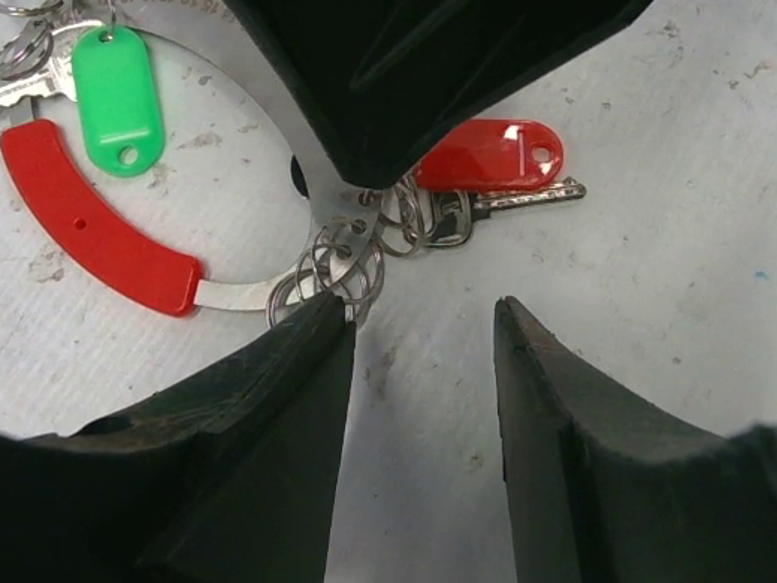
- After mirroring the image left-to-right, would the green key at column 120, row 112 sit to the right or left of the red key at column 498, row 156?
- Right.
- Someone named the side of the green key at column 120, row 112 that the red key at column 498, row 156 is on and got it right. Which side did they name, left or right?
- Right.
